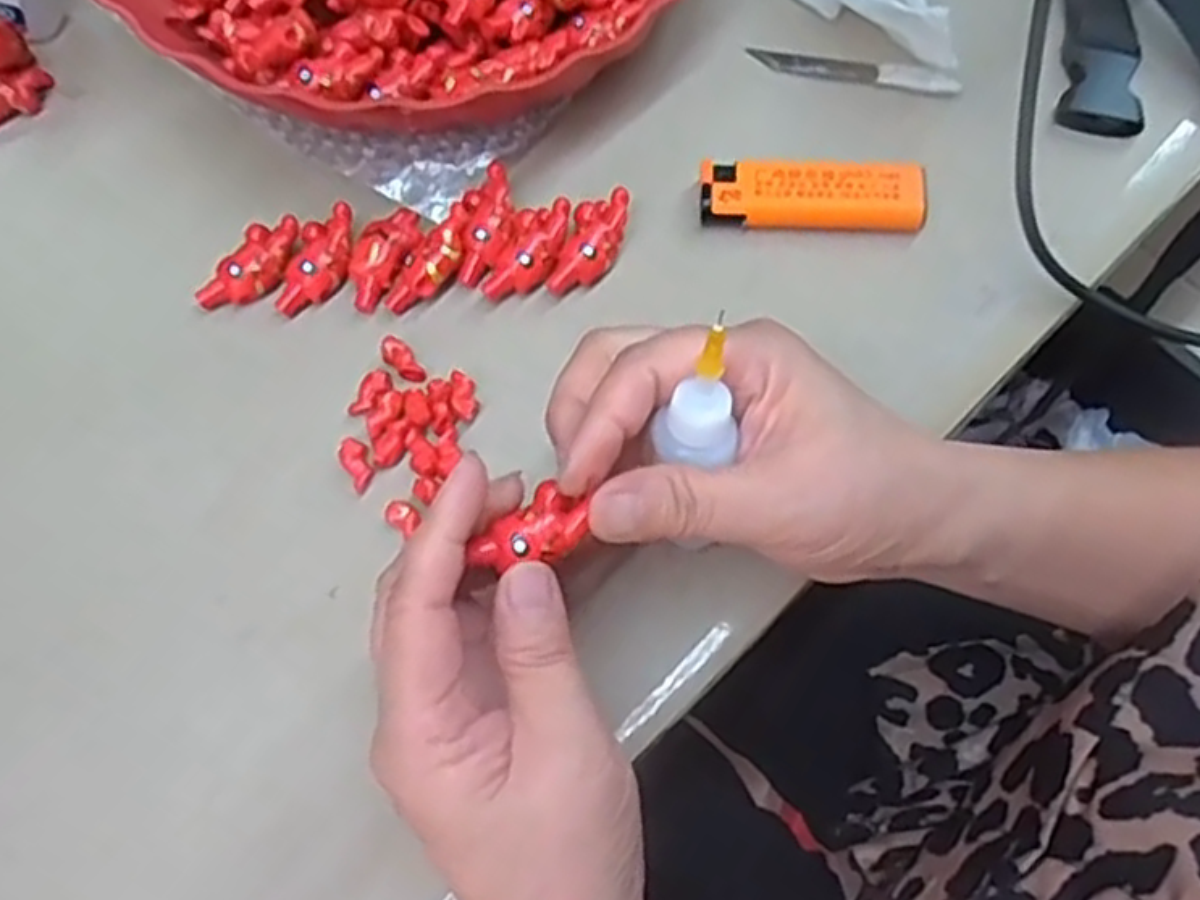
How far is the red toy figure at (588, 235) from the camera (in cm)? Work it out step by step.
Edges: (614, 188), (573, 291)
Actual span ≈ 3.9 cm
Apparent span = √((614 − 573)² + (291 − 188)²) = 111 px
Focal length ≈ 1020 px
Distance = focal length × actual span ÷ apparent span = 1020 × 3.9 ÷ 111 = 35.8 cm
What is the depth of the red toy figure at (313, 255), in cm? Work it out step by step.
Edges: (340, 202), (294, 317)
Actual span ≈ 4.3 cm
Apparent span = √((340 − 294)² + (317 − 202)²) = 124 px
Distance = focal length × actual span ÷ apparent span = 1020 × 4.3 ÷ 124 = 35.4 cm
